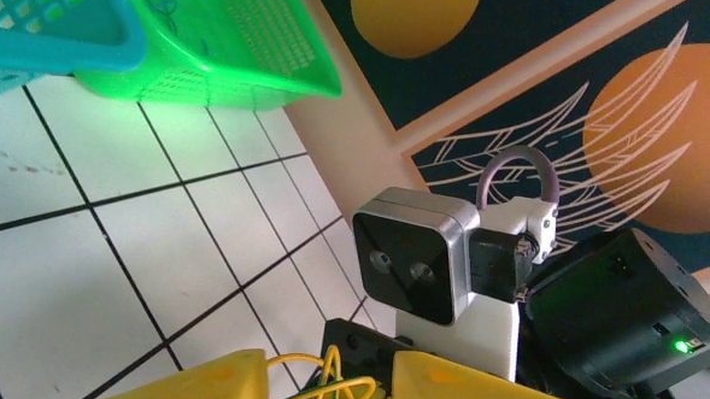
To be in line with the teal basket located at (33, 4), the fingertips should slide 15.3 centimetres to the left.
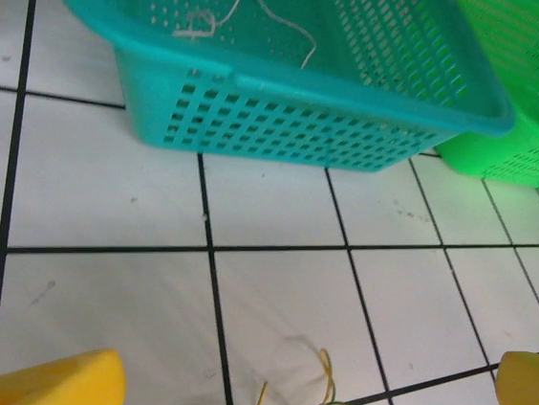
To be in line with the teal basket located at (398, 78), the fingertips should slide 7.7 centimetres to the right.
